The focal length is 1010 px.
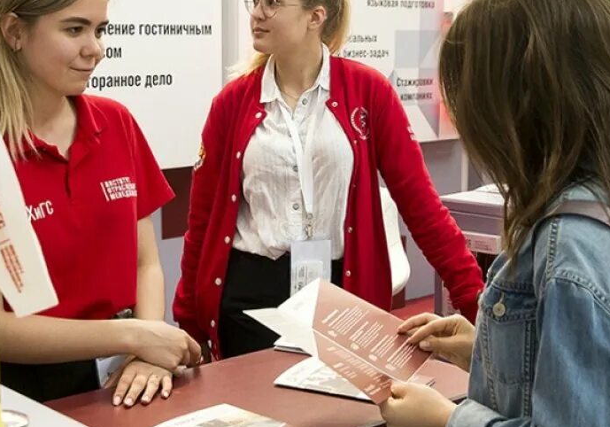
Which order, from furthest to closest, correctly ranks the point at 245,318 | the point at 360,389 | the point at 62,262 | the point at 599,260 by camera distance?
the point at 245,318 → the point at 62,262 → the point at 360,389 → the point at 599,260

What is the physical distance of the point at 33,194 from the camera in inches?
71.0

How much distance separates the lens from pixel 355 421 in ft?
5.35

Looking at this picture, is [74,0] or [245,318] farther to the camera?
[245,318]

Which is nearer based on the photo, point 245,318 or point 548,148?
point 548,148

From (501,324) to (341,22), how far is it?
68.5 inches

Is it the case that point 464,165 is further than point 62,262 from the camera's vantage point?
Yes

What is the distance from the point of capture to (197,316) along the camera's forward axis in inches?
104

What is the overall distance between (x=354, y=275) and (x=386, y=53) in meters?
2.28

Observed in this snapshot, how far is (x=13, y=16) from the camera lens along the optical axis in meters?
1.89

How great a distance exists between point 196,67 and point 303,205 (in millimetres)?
1469

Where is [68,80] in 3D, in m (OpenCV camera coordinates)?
(-0.45, -0.25, 1.91)

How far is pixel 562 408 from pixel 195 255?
5.29 feet

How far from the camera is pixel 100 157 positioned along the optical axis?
75.6 inches

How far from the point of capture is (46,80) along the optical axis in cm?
191

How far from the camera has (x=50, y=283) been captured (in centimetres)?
117

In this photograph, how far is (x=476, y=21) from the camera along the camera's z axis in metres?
1.26

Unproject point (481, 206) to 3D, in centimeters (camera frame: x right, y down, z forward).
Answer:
(46, -2, 268)

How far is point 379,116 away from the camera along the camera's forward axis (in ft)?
8.66

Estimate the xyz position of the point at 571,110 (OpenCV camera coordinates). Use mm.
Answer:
(320, -124, 1228)

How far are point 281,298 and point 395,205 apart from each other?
2.09 feet

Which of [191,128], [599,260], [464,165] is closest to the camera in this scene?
[599,260]

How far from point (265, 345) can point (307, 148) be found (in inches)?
20.2
